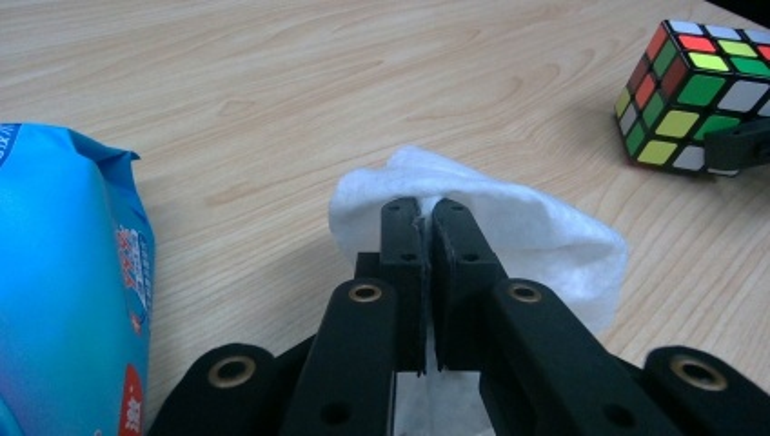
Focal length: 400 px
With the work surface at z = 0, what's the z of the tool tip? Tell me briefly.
The drop is 4.9 cm.

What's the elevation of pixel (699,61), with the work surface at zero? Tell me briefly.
Its height is 6.0 cm.

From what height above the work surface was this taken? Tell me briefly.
The camera is at 14.1 cm.

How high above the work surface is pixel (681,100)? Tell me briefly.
It's 4.4 cm up.

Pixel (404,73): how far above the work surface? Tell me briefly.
Its height is 0.0 cm.

